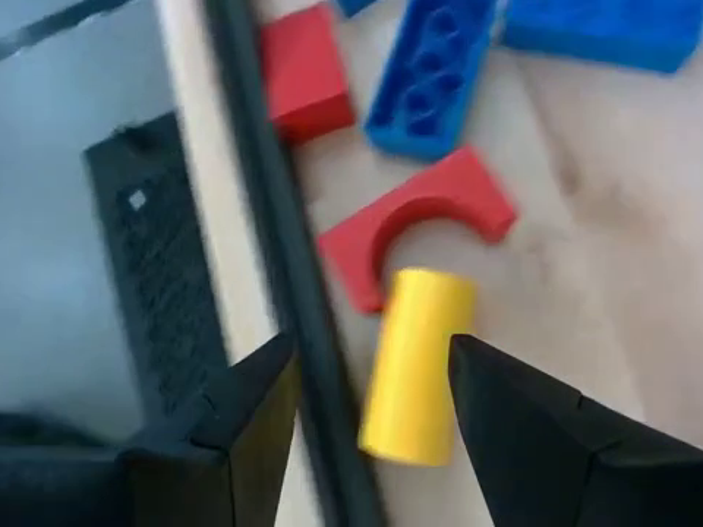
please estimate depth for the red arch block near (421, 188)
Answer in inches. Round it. 6 in.
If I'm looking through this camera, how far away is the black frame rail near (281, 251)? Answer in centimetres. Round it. 18 cm.
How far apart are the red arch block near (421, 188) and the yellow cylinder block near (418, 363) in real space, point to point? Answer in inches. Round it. 2 in.
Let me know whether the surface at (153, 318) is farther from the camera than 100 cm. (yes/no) No.
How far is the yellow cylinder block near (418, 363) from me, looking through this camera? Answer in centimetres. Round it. 15 cm.
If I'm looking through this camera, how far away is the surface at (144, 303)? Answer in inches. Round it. 20 in.
